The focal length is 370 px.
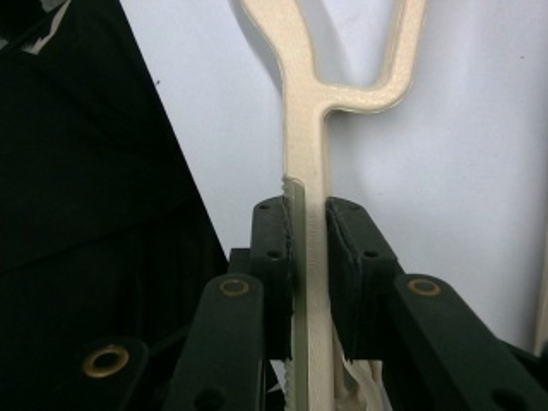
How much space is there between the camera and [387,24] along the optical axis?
120mm

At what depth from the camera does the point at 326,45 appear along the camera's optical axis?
12.4cm

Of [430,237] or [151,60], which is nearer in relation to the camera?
[430,237]

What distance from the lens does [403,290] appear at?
0.067 m

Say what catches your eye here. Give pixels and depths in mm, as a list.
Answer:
- flat bar (309,257): 92 mm

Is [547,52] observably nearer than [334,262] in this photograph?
No

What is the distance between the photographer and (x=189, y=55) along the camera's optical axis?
0.439 ft

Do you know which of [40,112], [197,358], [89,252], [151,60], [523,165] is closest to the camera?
[197,358]

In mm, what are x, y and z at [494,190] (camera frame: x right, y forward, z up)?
(65, 110, 4)

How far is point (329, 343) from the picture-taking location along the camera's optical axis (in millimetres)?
89

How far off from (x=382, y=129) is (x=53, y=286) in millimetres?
150

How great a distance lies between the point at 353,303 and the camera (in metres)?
0.074

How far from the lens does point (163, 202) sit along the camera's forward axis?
0.207m

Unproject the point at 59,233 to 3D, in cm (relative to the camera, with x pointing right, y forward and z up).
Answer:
(-9.8, 16.9, -1.3)

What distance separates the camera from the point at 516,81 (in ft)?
0.364

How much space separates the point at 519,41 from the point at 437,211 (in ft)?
0.186

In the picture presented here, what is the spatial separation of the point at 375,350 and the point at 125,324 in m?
0.144
